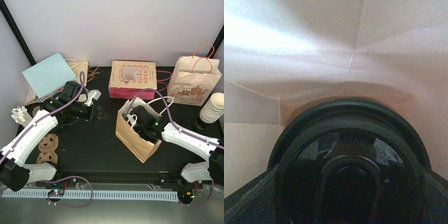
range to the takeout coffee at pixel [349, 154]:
85 mm
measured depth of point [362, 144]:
85 mm
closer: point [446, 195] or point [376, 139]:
Point [446, 195]
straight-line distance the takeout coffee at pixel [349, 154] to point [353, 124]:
14 mm
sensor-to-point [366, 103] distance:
95 mm
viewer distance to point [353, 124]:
85 mm
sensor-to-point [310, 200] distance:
85 mm
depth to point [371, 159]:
85 mm
